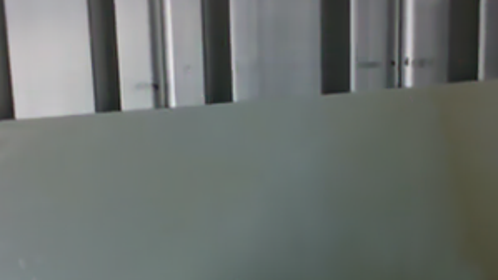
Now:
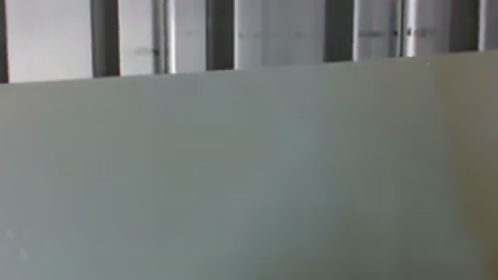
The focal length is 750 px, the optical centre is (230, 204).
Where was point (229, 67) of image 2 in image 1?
[228, 100]
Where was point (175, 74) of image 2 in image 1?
[176, 107]
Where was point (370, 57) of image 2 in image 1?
[368, 88]
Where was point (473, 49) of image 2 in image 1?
[473, 78]
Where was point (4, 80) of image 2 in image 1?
[10, 117]
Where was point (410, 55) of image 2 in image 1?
[409, 86]
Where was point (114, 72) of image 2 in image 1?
[115, 107]
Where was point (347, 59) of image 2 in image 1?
[344, 90]
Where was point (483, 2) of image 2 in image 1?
[483, 29]
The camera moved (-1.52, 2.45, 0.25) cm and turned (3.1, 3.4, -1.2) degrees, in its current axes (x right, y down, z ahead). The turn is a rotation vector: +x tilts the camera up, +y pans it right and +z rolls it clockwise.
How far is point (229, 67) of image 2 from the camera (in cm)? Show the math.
In image 1: (228, 100)
Lens distortion: small
Corrected for the turn = (228, 100) rotated by (-3.1, -3.4, 1.2) degrees = (185, 140)
Disparity in y = 140 - 67 = 73 px
Pixels from centre = 140 - 204 = -64 px
Depth = (focal length * move down - pixels from centre * move ahead) / disparity = (750 * 2.45 - (-64) * 0.25) / 73 = (1837.5 - (-16)) / 73 = 1853.5 / 73 = 25.4 cm
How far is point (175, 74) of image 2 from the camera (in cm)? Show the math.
In image 1: (176, 107)
Lens distortion: small
Corrected for the turn = (176, 107) rotated by (-3.1, -3.4, 1.2) degrees = (133, 146)
Disparity in y = 146 - 74 = 72 px
Pixels from centre = 146 - 204 = -58 px
Depth = (focal length * move down - pixels from centre * move ahead) / disparity = (750 * 2.45 - (-58) * 0.25) / 72 = (1837.5 - (-14.5)) / 72 = 1852 / 72 = 25.7 cm
